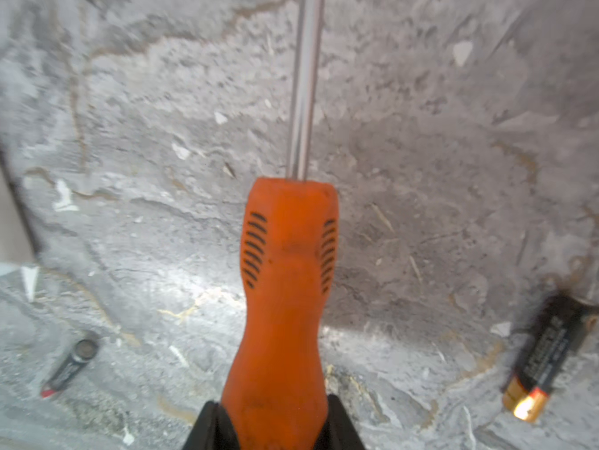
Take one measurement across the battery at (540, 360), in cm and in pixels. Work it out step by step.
Real span ≈ 4.2 cm
Opposite edges: (510, 410), (580, 297)
Apparent span = sqrt((580 - 510)^2 + (410 - 297)^2) = 133 px
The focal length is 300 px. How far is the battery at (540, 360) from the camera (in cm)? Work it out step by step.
Depth = focal length * real span / apparent span = 300 * 4.2 / 133 = 9.5 cm
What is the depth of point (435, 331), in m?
0.111
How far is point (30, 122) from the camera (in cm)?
12.4
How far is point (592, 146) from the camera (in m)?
0.086
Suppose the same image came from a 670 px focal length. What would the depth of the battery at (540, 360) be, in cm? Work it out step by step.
Depth = focal length * real span / apparent span = 670 * 4.2 / 133 = 21.2 cm
